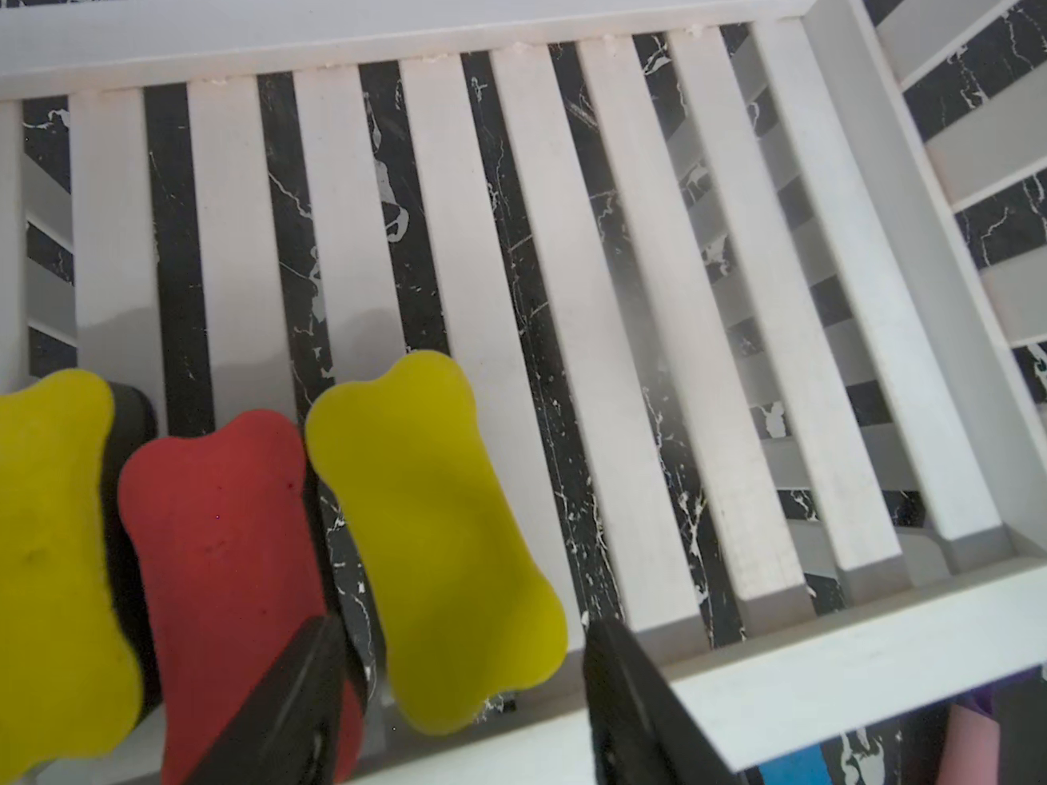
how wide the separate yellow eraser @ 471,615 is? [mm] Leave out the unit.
32
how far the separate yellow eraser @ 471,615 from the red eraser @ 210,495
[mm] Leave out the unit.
59
